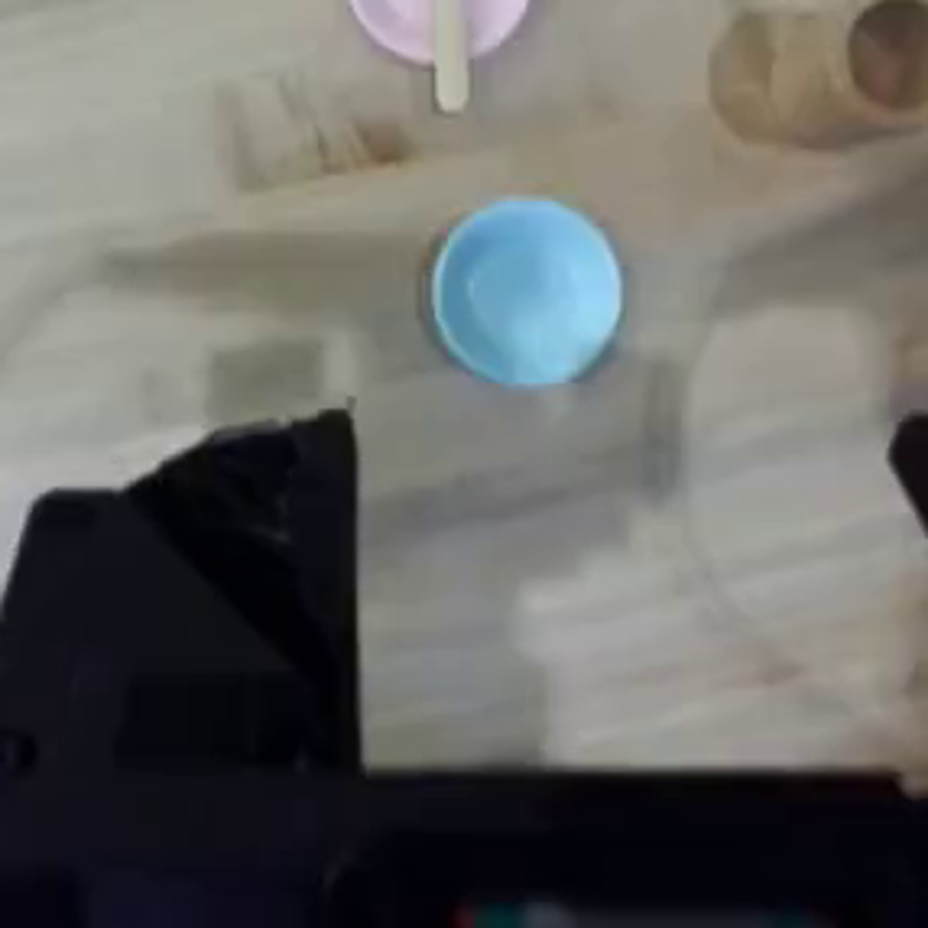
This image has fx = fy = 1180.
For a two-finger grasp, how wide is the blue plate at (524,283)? Roughly 79 millimeters.
